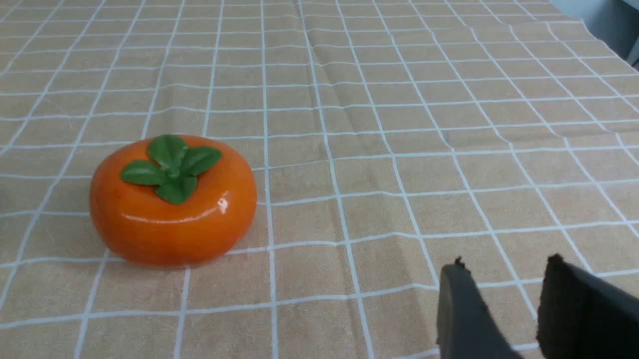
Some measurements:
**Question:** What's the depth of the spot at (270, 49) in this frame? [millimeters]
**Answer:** 471 millimeters.

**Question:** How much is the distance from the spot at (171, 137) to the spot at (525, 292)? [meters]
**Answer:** 0.219 meters.

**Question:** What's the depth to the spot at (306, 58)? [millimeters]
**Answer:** 461 millimeters.

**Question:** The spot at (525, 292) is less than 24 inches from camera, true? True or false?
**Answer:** True.

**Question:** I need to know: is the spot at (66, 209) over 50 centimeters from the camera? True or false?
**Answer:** False.

